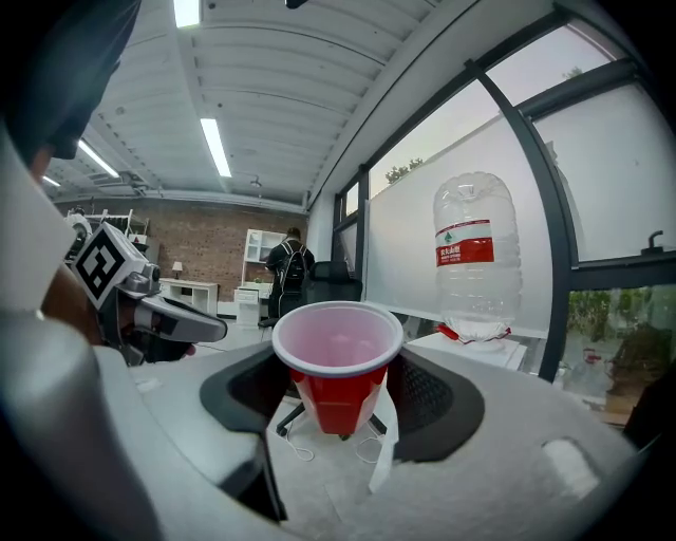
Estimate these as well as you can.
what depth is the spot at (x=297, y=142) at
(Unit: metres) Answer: 1.80
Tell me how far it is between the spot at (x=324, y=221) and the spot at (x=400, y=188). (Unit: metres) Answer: 1.56
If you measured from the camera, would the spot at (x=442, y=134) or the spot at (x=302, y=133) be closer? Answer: spot at (x=442, y=134)
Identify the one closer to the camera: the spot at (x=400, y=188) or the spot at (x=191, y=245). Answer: spot at (x=400, y=188)
